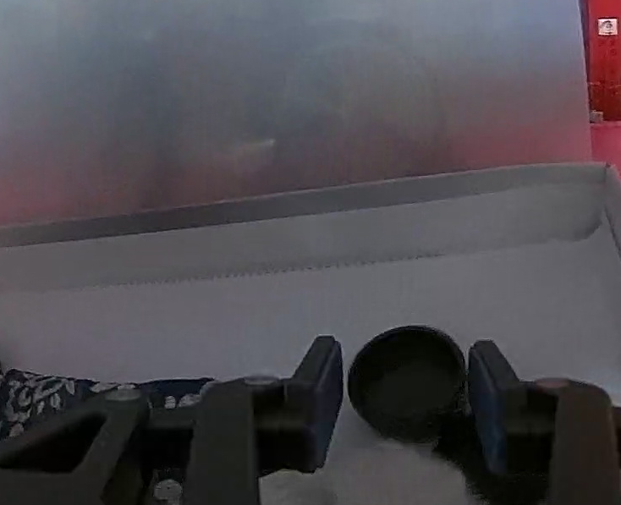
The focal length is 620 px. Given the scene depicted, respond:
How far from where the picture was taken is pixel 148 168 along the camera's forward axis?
0.815 ft

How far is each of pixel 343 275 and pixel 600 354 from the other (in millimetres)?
90

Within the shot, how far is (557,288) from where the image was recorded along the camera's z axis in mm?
184

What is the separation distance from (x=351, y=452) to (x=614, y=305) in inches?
3.45

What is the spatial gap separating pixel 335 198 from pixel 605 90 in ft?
0.385

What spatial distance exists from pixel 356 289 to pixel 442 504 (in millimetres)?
80

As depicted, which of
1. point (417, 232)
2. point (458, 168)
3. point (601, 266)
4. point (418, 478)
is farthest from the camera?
point (458, 168)

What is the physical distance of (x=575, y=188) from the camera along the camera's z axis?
0.594 feet

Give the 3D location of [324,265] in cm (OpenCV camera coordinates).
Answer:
(0.5, 0.4, 22.0)

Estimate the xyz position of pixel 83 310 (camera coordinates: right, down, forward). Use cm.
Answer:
(-9.1, 2.4, 24.0)

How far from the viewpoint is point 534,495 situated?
0.485ft

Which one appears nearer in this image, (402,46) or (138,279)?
(402,46)

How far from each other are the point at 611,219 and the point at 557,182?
0.021 metres

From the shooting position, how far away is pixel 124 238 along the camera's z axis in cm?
22.8

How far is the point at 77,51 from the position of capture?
226 millimetres

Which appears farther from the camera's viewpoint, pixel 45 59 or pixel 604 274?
pixel 45 59

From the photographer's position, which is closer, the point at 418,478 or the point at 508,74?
the point at 418,478

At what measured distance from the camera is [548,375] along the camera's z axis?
0.547 ft

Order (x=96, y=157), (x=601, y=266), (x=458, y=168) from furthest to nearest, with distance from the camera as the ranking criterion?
(x=96, y=157) > (x=458, y=168) > (x=601, y=266)

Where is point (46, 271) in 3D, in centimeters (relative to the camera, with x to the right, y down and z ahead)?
(-11.0, 0.9, 24.6)

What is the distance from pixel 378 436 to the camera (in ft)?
0.568

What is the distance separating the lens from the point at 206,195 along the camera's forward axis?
25.1 centimetres
